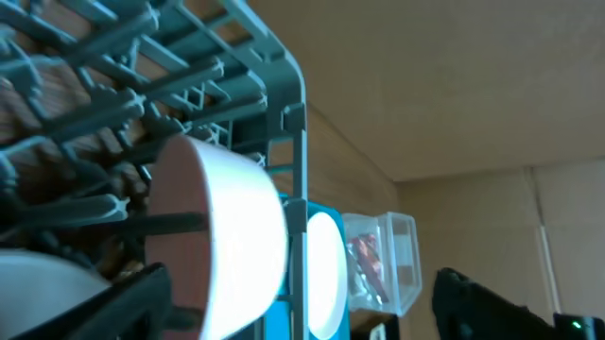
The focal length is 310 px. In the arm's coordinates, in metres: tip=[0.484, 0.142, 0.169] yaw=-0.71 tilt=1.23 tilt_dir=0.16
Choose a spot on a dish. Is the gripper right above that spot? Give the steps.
Dish: at (217, 235)
Where the gripper would land: (77, 277)
Gap right in the picture ≈ 0.013 m
Gap up in the picture ≈ 0.017 m
Picture right, in the arm's axes = (cos(yaw), sin(yaw)) = (cos(-0.71), sin(-0.71)) = (0.758, -0.652)
Picture up, in the arm's axes = (-sin(yaw), cos(yaw)) = (0.652, 0.758)
Move = gap right · picture right + gap up · picture up = 0.013 · (0.758, -0.652) + 0.017 · (0.652, 0.758) = (0.021, 0.004) m
New position = tip + move = (0.484, 0.142) + (0.021, 0.004) = (0.505, 0.146) m
Distance to move = √(0.021² + 0.004²) = 0.021 m
Lined up (within 0.02 m)? 0.021 ≥ 0.02, so no
